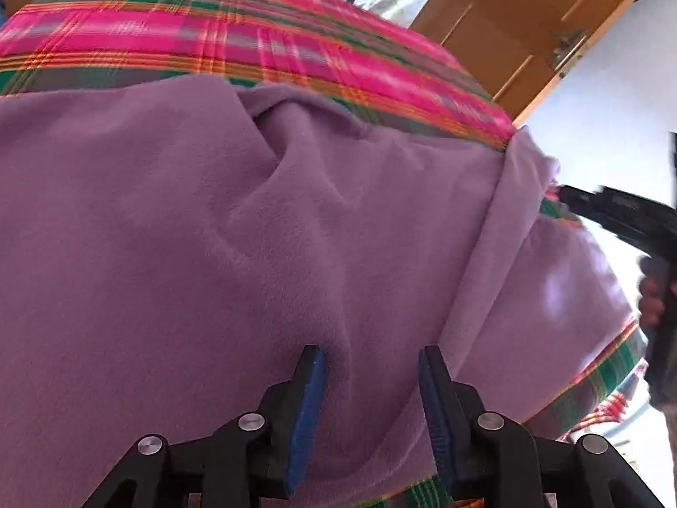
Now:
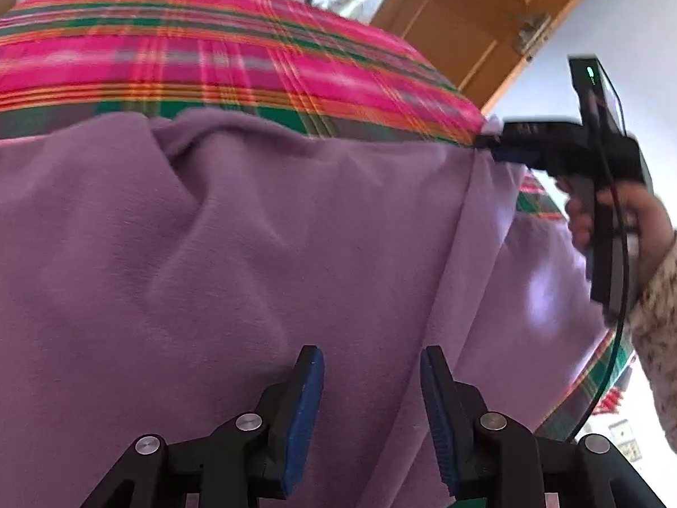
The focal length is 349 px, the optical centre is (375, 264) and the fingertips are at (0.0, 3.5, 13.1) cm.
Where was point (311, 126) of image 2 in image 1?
[359, 114]
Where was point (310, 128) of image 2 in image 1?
[362, 116]
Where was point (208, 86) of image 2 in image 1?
[267, 69]
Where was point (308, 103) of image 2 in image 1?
[357, 94]
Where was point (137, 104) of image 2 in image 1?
[205, 76]
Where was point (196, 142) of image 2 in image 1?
[272, 108]
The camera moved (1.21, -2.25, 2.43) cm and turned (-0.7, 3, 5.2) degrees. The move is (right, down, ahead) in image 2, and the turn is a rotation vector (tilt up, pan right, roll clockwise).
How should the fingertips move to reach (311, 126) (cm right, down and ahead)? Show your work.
Same point in image 1: (359, 114)
Lens distortion: too large to triangulate
Depth by eye ≈ 27.3 cm
Right of the camera ≈ -5.4 cm
Down from the camera ≈ -11.6 cm
From the fingertips = (right, down, depth) - fingertips = (-5.4, -11.6, 27.3) - (0.0, 3.5, 13.1) = (-5.4, -15.1, 14.2) cm
Between the fingers? no
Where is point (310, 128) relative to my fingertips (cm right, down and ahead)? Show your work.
Same point in image 1: (362, 116)
Lens distortion: too large to triangulate
Depth by eye ≈ 27.0 cm
Right of the camera ≈ -5.5 cm
Down from the camera ≈ -11.3 cm
From the fingertips = (right, down, depth) - fingertips = (-5.5, -11.3, 27.0) - (0.0, 3.5, 13.1) = (-5.5, -14.8, 13.9) cm
Between the fingers? no
